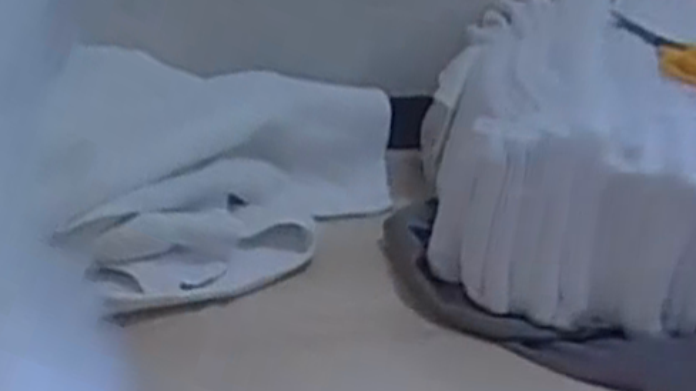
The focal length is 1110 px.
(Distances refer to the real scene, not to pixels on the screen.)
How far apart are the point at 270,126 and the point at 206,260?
0.470 ft

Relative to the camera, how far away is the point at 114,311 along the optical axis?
3.115 ft

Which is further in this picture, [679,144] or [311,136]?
[311,136]

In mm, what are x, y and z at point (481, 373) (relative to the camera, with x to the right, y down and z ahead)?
(111, 148, 917)

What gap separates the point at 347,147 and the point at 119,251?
26.8 cm

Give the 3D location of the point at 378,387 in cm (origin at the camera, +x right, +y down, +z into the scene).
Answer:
(2.5, 15.6, 90.2)

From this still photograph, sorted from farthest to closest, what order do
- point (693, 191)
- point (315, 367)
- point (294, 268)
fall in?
point (294, 268)
point (315, 367)
point (693, 191)

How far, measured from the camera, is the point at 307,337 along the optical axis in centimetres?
96.9

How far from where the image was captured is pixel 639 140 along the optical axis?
0.861 meters

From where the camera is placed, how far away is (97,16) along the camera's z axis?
1.379m

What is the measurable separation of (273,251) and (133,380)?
0.234 m

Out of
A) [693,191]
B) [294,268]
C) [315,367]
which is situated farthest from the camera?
[294,268]

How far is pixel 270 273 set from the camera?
40.59 inches

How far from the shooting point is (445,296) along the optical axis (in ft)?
3.174

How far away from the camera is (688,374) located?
2.878 feet

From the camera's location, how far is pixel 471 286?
0.953m

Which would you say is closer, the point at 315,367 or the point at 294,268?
the point at 315,367

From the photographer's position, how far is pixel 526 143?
0.874 meters

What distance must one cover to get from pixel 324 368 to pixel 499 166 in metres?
0.223

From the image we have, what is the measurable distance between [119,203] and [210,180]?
99 mm

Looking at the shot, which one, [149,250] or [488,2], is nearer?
[149,250]

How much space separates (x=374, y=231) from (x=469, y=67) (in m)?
0.188

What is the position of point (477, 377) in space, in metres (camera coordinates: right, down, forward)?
(0.107, 0.151, 0.913)
